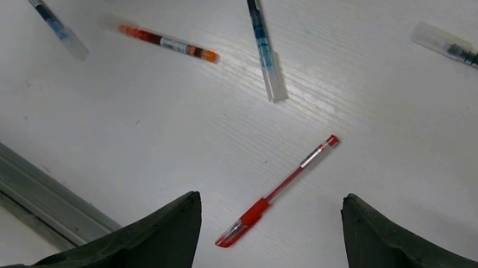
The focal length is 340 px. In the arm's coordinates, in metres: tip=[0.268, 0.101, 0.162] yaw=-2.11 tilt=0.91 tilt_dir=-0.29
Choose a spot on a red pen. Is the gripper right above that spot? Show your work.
Red pen: at (278, 191)
Going straight down, the gripper lands at: (330, 179)
Gap right in the image ≈ -0.047 m
Gap up in the image ≈ -0.012 m
Image right, in the arm's axes = (cos(yaw), sin(yaw)) = (cos(-2.11), sin(-2.11)) = (-0.513, -0.858)
Image up, in the arm's axes = (-sin(yaw), cos(yaw)) = (0.858, -0.513)
Move = gap right × image right + gap up × image up = -0.047 × (-0.513, -0.858) + (-0.012) × (0.858, -0.513) = (0.014, 0.046) m
Goal = tip + move = (0.268, 0.101) + (0.014, 0.046) = (0.282, 0.147) m
Distance to move = √(0.014² + 0.046²) = 0.048 m
Lined up (within 0.02 m)? 0.048 ≥ 0.02, so no
